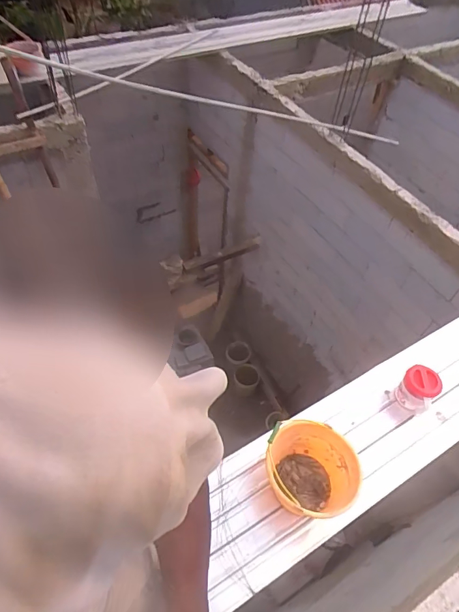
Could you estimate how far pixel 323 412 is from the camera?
154.4cm

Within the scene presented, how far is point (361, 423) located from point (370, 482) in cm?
20.6

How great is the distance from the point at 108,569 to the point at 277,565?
3.302 feet

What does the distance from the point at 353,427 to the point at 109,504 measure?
148.6 centimetres

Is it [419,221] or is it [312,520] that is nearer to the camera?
[312,520]

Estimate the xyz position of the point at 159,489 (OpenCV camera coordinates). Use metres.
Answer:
(-0.032, 0.084, 0.187)

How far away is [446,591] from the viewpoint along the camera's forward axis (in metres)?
1.25

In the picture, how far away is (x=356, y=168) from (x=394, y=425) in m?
1.62

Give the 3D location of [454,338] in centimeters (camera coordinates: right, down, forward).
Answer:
(98.2, 14.3, 178.3)

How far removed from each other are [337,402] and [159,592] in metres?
1.20

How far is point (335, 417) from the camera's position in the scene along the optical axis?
1532 millimetres

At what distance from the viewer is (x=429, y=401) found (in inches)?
62.02

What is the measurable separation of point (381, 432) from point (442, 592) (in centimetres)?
50.1

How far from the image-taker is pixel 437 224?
7.283 feet

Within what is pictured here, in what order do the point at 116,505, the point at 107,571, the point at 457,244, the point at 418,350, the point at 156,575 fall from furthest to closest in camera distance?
the point at 457,244, the point at 418,350, the point at 156,575, the point at 107,571, the point at 116,505

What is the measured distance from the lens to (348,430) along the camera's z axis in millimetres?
1508

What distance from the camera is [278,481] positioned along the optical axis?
4.218ft

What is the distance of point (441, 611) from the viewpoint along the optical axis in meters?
1.22

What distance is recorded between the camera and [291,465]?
143.6 centimetres

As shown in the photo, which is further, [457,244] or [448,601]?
[457,244]

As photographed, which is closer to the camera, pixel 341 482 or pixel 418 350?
pixel 341 482

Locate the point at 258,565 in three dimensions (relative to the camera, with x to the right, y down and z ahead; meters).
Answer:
(0.089, 0.794, 1.254)

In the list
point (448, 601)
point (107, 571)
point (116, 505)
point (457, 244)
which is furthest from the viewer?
point (457, 244)
